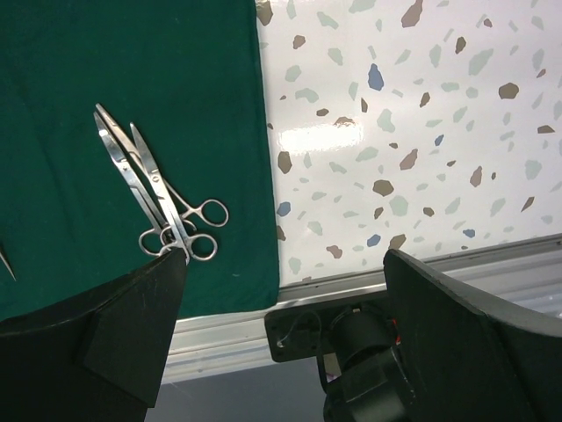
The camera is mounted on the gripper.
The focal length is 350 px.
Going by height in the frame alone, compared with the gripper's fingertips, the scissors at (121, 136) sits higher.
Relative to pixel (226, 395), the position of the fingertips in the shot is higher.
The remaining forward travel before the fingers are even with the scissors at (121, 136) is 5.7 inches.
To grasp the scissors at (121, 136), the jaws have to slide left.
